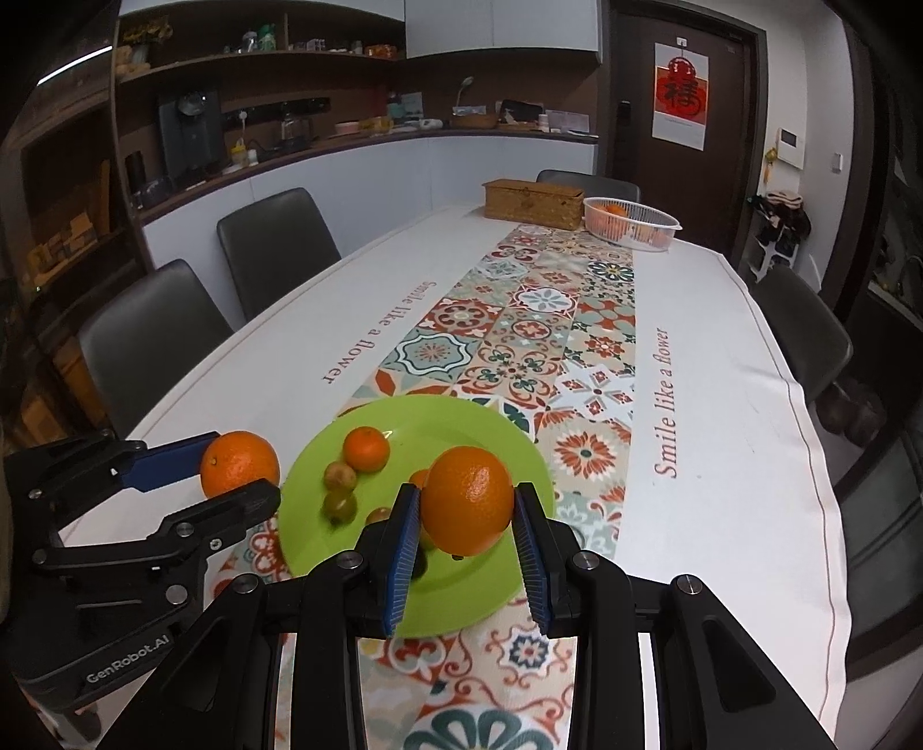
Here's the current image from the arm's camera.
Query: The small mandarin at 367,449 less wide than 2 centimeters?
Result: No
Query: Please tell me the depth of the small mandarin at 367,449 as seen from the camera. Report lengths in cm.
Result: 28.2 centimeters
